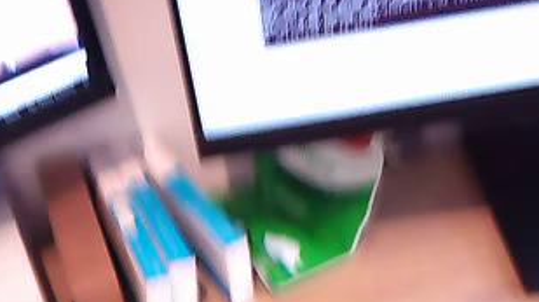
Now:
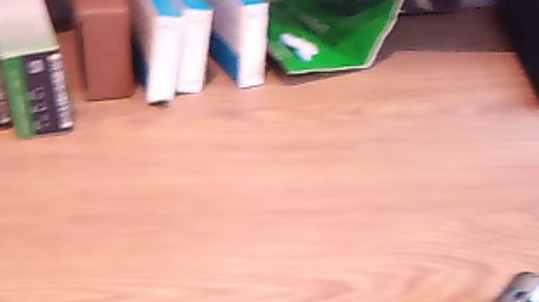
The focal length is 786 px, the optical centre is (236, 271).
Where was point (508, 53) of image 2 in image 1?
[484, 207]
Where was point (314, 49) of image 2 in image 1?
[297, 249]
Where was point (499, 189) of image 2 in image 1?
out of view
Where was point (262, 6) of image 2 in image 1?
[241, 240]
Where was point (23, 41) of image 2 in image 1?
out of view
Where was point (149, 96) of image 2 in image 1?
out of view
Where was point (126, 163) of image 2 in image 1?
out of view
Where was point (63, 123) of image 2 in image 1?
out of view
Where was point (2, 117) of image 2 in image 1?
out of view
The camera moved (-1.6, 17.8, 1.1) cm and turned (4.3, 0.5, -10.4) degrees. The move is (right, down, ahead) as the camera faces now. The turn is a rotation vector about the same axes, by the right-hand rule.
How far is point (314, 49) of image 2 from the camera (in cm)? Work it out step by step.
Match in image 1: (297, 249)
Lens distortion: small
Without the rotation = (297, 249) rotated by (-4.3, -0.5, 10.4) degrees = (288, 318)
Disparity in y = 318 - 49 = 269 px
Pixels from centre = 318 - 271 = 47 px
Depth = (focal length * move down - pixels from centre * move ahead) / disparity = (786 * 17.8 - 47 * 1.1) / 269 = (13990.8 - 51.7) / 269 = 13939.1 / 269 = 51.8 cm
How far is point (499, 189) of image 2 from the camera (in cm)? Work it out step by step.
Match in image 1: out of view, so can't triangulate
Depth by eye: about 39.8 cm
